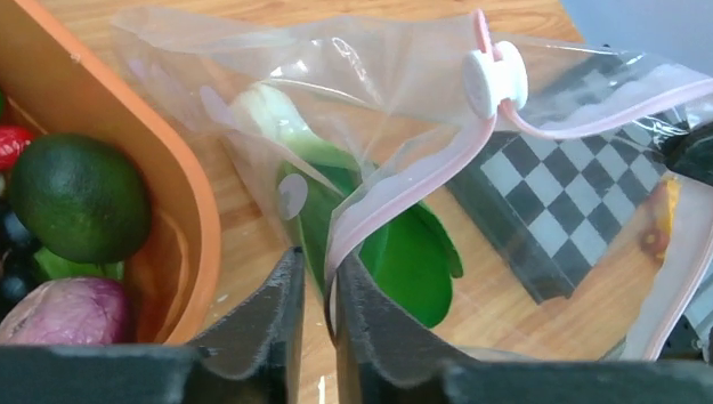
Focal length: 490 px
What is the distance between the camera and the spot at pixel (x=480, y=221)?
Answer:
Roughly 491 millimetres
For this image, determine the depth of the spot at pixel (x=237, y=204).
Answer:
Roughly 396 millimetres
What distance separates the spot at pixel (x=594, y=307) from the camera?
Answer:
Roughly 520 millimetres
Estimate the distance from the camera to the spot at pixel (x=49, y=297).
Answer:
Roughly 219 millimetres
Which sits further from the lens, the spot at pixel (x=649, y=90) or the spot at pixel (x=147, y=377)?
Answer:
The spot at pixel (x=649, y=90)
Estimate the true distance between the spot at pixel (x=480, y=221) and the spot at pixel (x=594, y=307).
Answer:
Roughly 155 millimetres
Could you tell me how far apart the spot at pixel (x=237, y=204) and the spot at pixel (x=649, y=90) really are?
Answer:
Roughly 307 millimetres
